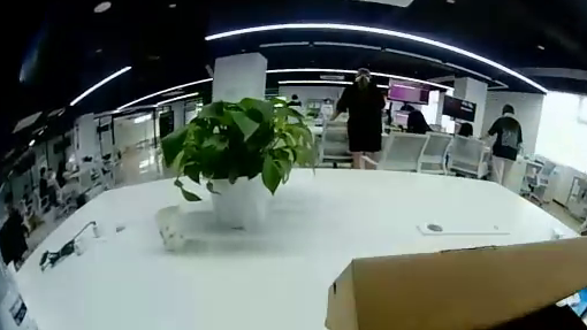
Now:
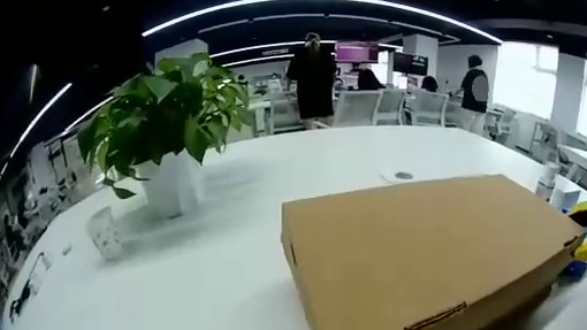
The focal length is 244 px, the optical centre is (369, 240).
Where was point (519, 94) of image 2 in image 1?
[560, 146]
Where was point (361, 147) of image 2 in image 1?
[404, 195]
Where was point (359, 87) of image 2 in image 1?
[408, 128]
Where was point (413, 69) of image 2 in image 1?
[461, 114]
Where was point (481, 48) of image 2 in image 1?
[527, 97]
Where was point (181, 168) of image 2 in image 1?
[250, 191]
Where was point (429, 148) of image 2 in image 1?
[464, 203]
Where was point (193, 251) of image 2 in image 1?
[256, 262]
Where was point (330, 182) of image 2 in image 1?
[374, 225]
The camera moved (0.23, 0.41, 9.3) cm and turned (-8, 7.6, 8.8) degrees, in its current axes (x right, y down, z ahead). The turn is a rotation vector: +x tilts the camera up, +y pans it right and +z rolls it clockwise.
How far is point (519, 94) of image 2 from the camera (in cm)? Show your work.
Same point in image 1: (560, 146)
Lens distortion: too large to triangulate
Depth: about 389.2 cm
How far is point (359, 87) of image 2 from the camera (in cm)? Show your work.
Same point in image 1: (408, 128)
Lens distortion: too large to triangulate
Depth: about 259.1 cm
